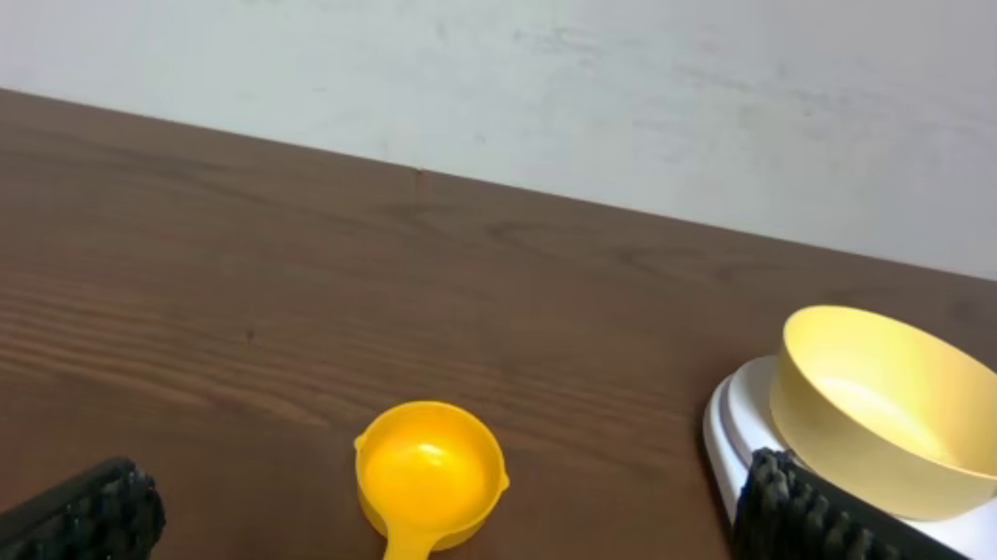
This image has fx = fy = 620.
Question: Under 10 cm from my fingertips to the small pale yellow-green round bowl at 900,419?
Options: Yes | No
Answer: No

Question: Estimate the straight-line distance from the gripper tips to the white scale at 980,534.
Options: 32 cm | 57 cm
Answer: 32 cm

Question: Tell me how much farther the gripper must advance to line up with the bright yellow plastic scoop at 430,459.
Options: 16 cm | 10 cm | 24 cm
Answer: 16 cm

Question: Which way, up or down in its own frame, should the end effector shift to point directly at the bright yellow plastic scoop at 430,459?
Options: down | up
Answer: down

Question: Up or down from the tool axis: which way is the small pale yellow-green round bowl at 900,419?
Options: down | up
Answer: down

